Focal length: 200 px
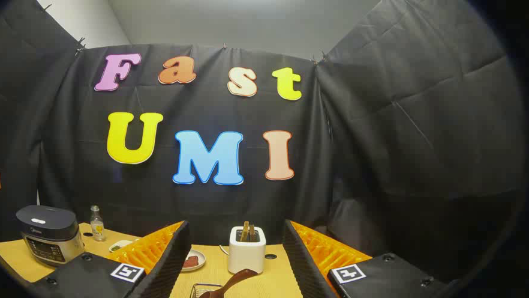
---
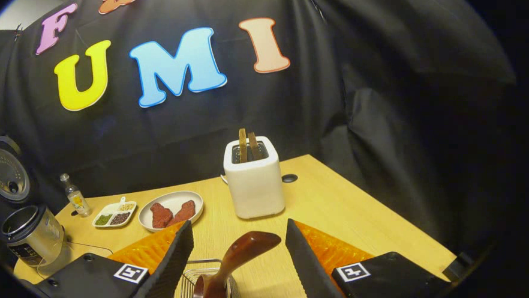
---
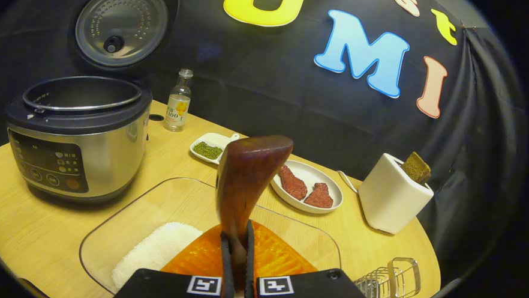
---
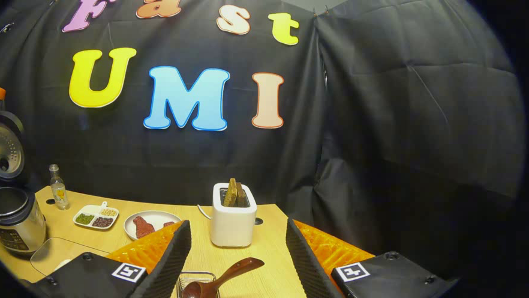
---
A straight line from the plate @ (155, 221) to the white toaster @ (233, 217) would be 30.9 cm long.
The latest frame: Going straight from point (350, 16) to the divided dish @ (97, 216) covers 159.0 cm.
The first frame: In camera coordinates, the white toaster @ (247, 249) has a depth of 53.2 cm.
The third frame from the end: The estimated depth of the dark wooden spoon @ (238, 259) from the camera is 13.4 cm.
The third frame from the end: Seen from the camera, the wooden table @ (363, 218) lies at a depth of 34.8 cm.
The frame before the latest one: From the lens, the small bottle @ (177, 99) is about 46.3 cm away.
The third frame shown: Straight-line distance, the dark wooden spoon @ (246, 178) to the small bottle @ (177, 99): 46.7 cm.
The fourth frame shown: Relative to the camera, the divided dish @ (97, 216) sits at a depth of 43.0 cm.
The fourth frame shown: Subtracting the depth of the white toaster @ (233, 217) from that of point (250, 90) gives 38.8 cm.
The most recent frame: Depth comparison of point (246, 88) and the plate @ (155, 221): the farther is point (246, 88).
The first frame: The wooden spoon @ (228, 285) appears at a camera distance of 29.0 cm.
